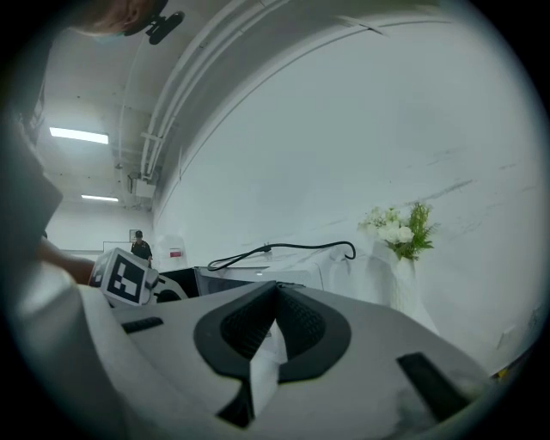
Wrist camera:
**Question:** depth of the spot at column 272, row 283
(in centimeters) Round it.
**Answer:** The spot at column 272, row 283 is at a depth of 11 centimeters.

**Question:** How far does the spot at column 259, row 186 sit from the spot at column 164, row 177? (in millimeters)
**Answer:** The actual distance between the spot at column 164, row 177 and the spot at column 259, row 186 is close to 3476 millimeters.

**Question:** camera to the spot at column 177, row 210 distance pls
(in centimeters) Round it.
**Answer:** The z-distance from the camera to the spot at column 177, row 210 is 167 centimeters.

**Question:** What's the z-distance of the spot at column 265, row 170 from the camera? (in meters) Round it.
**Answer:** From the lens, the spot at column 265, row 170 is about 0.67 meters away.

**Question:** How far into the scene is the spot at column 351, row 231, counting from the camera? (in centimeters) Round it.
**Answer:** The spot at column 351, row 231 has a depth from the camera of 41 centimeters.

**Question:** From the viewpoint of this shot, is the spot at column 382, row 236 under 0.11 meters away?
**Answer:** Nope

